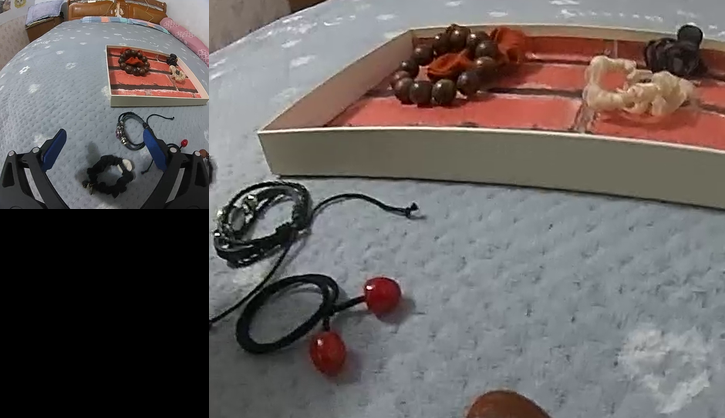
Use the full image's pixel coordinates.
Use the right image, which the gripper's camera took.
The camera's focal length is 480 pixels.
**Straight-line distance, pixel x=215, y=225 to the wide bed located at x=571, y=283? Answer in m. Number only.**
0.234

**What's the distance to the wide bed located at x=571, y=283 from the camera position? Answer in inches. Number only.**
7.6

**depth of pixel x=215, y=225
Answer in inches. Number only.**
11.2

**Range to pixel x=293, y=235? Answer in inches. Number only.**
9.9

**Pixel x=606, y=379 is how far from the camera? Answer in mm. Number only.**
153

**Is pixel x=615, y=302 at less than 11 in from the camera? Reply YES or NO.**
YES

